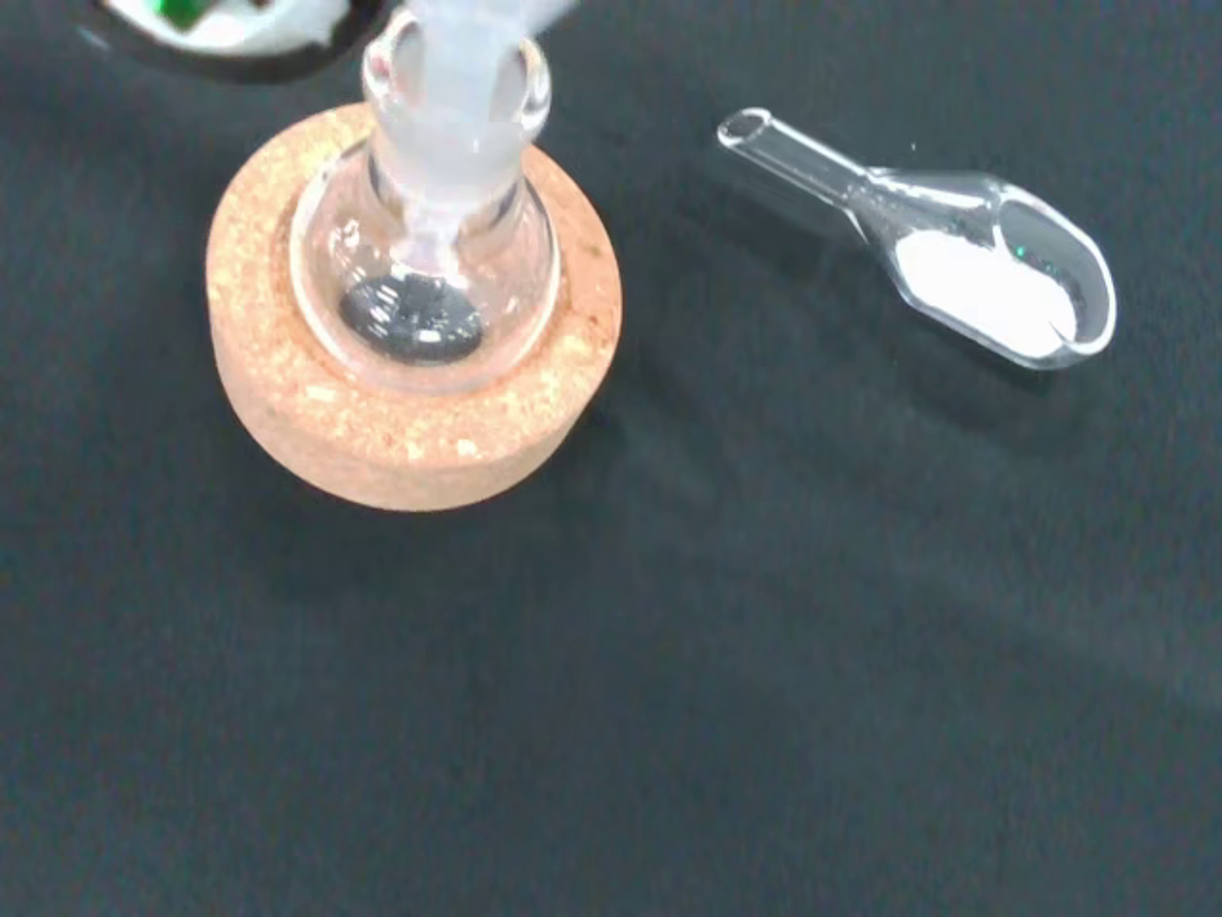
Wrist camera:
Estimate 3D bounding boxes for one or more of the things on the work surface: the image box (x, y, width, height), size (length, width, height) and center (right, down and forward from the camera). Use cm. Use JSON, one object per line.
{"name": "glass weighing funnel", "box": [718, 109, 399, 260], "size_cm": [10.4, 2.9, 2.6], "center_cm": [7.4, -5.4, 28.1]}

